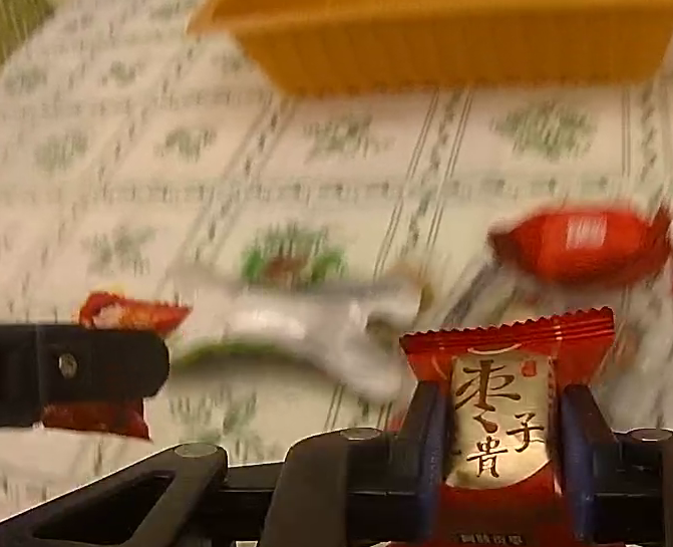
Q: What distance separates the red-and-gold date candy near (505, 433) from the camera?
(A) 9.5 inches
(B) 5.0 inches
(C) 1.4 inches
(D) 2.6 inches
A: B
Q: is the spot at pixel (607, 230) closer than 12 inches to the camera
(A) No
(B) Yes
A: B
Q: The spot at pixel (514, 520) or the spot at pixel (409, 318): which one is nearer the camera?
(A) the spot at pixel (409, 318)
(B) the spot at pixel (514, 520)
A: B
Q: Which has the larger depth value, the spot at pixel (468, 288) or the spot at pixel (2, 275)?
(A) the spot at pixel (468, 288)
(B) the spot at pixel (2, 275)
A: B
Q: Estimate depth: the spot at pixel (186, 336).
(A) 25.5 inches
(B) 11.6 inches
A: B
